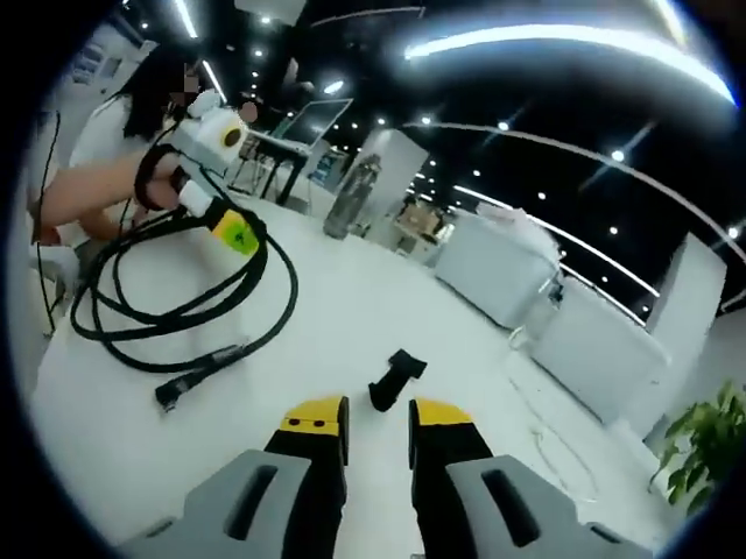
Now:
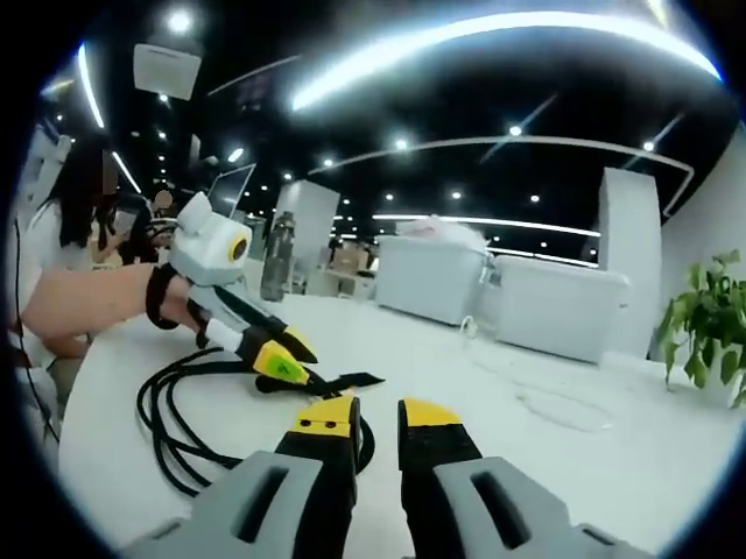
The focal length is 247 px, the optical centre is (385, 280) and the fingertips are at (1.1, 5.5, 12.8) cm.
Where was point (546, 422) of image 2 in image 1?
[545, 468]
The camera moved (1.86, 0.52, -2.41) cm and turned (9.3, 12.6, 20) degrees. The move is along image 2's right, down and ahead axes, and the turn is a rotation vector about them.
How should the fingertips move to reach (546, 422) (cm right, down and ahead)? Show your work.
Same point in image 1: (545, 468)
Lens distortion: too large to triangulate
Depth by eye ~ 19.4 cm
Right of the camera ~ 17.6 cm
Down from the camera ~ 15.6 cm
From the fingertips = (right, down, depth) - fingertips = (17.6, 15.6, 19.4) - (1.1, 5.5, 12.8) = (16.5, 10.1, 6.6) cm
Between the fingers? no
